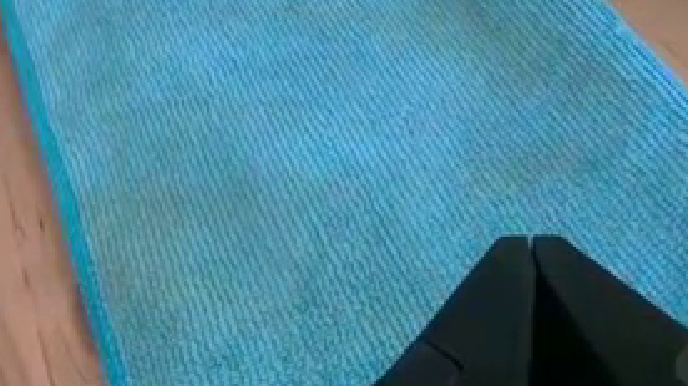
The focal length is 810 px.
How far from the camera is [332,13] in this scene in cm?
25.1

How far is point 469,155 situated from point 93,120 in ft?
0.374

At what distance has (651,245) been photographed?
183mm

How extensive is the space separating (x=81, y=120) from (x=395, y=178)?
100 mm

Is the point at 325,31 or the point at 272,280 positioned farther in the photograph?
the point at 325,31

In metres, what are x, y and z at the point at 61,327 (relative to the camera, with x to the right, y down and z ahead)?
(-0.069, 0.033, 0.216)

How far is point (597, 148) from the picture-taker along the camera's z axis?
0.200 meters

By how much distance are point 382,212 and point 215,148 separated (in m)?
0.055

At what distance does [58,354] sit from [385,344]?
82mm

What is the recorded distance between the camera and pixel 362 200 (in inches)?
8.41

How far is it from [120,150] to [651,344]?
0.196m

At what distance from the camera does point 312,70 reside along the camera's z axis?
241 mm

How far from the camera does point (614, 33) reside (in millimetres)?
211

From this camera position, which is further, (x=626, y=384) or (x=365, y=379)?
(x=365, y=379)

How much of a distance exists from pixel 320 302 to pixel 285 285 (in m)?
0.011

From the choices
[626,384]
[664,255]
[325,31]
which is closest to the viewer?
[626,384]

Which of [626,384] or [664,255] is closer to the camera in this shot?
[626,384]

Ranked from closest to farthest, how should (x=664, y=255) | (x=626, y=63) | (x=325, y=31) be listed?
(x=664, y=255) → (x=626, y=63) → (x=325, y=31)

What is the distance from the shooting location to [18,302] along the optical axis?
223mm

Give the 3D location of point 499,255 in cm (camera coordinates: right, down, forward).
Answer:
(1.9, 0.7, 9.5)

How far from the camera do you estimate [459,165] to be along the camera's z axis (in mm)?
212

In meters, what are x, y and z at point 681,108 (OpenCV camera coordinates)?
(0.085, -0.021, 0.193)

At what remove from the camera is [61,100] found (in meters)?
0.258
